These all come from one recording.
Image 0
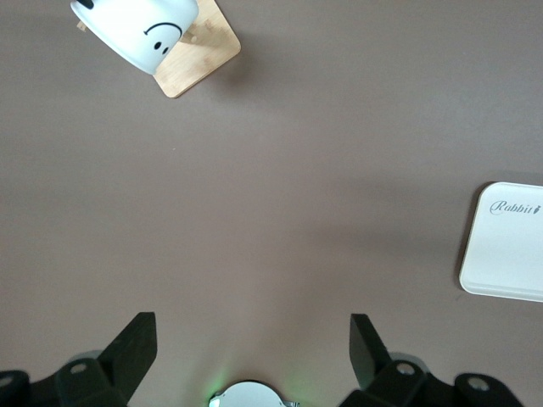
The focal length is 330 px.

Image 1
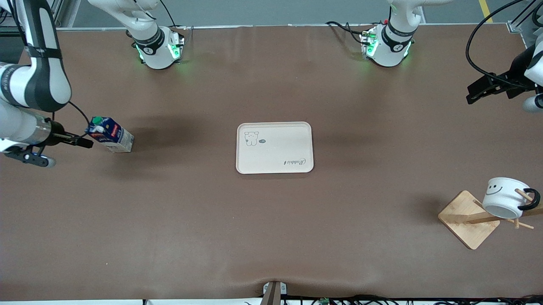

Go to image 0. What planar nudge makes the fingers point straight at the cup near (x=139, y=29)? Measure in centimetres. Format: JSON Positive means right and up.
{"right_cm": -11.5, "up_cm": 21.4}
